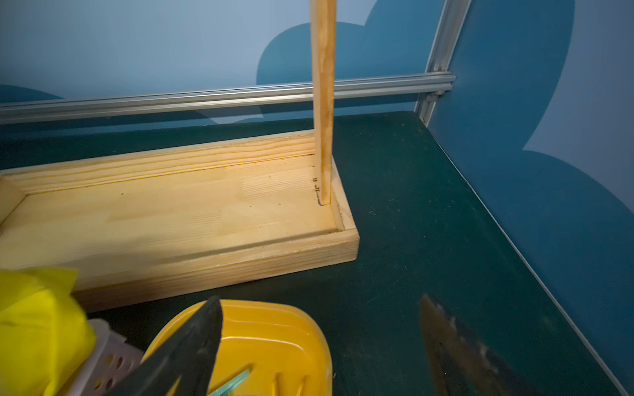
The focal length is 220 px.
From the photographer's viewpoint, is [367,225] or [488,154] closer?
[367,225]

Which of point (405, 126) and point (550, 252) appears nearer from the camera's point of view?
point (550, 252)

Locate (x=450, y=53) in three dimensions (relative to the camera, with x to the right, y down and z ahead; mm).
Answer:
(282, -261, 470)

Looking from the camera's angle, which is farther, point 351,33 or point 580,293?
point 351,33

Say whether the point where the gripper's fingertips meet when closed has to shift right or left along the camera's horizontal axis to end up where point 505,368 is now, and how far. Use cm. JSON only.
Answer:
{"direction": "right", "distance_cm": 5.1}

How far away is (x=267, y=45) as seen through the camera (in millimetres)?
457

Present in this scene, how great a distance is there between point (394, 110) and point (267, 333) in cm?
53.1

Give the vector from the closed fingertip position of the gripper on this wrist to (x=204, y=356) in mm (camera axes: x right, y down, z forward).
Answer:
(-44, 11, -10)

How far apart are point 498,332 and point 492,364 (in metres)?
0.28

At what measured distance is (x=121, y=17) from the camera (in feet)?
1.34

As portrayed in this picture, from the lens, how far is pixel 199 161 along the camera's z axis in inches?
16.75

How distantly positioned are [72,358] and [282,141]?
355 millimetres

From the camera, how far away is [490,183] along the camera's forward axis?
1.291 ft

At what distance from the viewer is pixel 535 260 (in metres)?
0.32

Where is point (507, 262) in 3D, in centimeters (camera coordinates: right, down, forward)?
(26.7, 10.2, 31.1)

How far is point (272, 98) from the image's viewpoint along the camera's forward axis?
0.49 meters

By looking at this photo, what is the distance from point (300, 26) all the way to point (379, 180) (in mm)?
323

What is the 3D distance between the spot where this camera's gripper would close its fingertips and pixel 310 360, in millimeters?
189

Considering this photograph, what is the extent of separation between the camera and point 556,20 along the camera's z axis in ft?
0.91

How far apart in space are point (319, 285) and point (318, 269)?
0.02m

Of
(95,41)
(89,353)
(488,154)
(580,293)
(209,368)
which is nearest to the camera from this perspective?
(209,368)

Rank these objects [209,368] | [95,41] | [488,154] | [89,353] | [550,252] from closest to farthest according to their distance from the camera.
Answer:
[209,368]
[89,353]
[550,252]
[488,154]
[95,41]

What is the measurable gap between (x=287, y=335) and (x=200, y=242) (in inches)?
7.42

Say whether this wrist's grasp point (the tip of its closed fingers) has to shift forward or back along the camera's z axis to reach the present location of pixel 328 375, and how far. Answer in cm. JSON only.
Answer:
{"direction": "forward", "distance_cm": 9.3}

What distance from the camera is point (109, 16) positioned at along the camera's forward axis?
1.333 ft

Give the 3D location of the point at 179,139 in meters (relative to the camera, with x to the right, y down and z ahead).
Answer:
(-0.329, -0.103, 0.528)

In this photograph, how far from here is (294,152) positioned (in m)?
0.45
